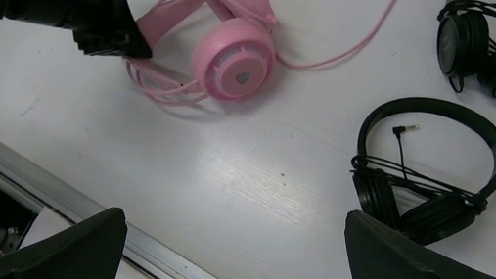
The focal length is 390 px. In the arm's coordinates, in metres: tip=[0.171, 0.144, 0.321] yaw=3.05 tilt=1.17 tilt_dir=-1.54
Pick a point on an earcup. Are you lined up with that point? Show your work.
Earcup: at (234, 58)
Where the gripper would land, going straight down: (322, 258)
Error right in the image ≈ -0.077 m
Error up in the image ≈ 0.216 m
Image right, in the arm's axes = (cos(yaw), sin(yaw)) = (cos(3.05), sin(3.05)) = (-0.996, 0.091)
Image up, in the arm's axes = (-sin(yaw), cos(yaw)) = (-0.091, -0.996)
Move = error right × image right + error up × image up = -0.077 × (-0.996, 0.091) + 0.216 × (-0.091, -0.996) = (0.057, -0.222) m
Target = tip + move = (0.171, 0.144) + (0.057, -0.222) = (0.228, -0.078) m
Length of the move = √(0.057² + (-0.222)²) = 0.229 m
Lined up (within 0.02 m)? 0.229 ≥ 0.02, so no
